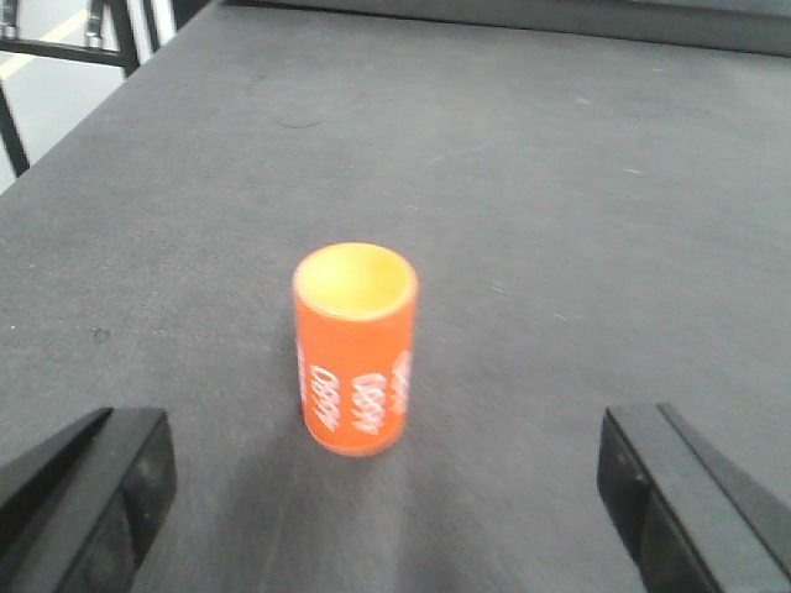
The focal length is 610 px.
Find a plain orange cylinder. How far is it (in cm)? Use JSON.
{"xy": [355, 289], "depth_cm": 20.6}
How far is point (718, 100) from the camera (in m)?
0.547
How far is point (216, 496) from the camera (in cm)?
23.1
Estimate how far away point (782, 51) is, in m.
0.646
